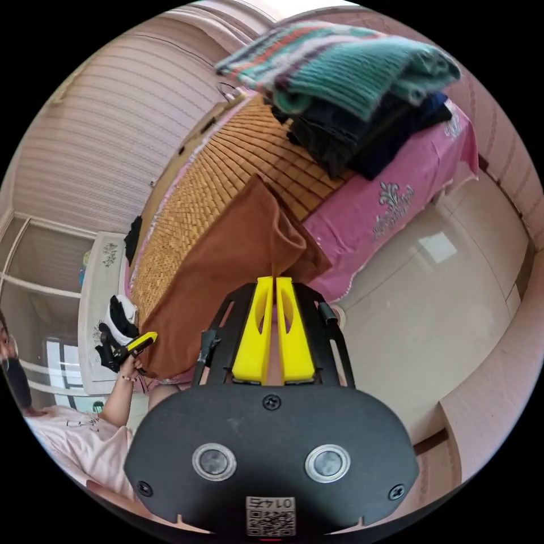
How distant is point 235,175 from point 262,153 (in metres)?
0.097

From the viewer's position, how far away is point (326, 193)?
231mm

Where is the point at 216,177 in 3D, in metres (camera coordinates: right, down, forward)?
(-0.192, -0.344, 0.464)

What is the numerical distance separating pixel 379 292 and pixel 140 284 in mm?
1422

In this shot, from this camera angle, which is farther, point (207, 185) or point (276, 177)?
point (207, 185)

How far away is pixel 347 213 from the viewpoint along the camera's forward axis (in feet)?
0.749

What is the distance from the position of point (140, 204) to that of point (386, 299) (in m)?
2.668

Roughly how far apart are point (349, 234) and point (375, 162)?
12.6 cm

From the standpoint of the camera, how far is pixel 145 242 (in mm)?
1005

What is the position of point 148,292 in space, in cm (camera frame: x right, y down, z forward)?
(-70.3, 8.5, 74.0)

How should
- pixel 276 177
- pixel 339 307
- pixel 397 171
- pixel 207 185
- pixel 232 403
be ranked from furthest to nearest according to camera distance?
pixel 339 307, pixel 207 185, pixel 276 177, pixel 397 171, pixel 232 403

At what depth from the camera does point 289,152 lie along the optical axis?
290mm

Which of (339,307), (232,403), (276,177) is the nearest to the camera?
(232,403)

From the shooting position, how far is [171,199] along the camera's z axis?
755 millimetres

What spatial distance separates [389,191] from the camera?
0.659 ft

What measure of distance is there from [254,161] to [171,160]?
161.5 cm

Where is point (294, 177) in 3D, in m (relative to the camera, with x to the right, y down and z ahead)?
(0.043, -0.194, 0.272)

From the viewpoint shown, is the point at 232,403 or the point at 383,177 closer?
the point at 232,403

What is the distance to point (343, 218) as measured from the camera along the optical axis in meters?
0.233

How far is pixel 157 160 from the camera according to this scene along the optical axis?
1.273 metres

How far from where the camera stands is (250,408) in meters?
0.042

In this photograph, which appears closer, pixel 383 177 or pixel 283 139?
pixel 383 177

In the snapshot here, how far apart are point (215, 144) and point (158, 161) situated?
1.496m
